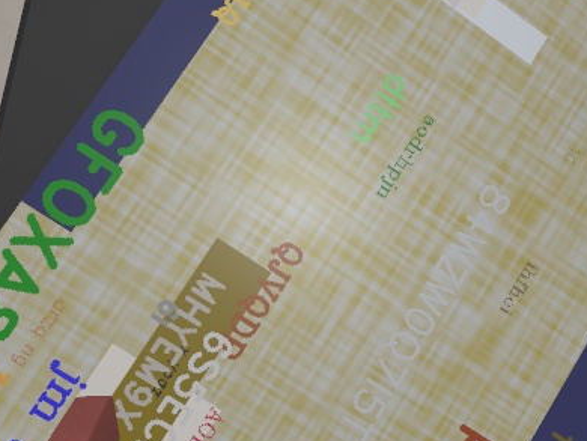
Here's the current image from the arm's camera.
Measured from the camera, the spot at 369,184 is 213 mm away.
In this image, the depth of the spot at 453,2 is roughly 218 mm.
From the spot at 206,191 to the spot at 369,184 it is 42 mm.
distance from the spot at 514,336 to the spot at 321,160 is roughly 71 mm
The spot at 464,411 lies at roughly 212 mm from the camera.
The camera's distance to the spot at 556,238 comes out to 218 mm.
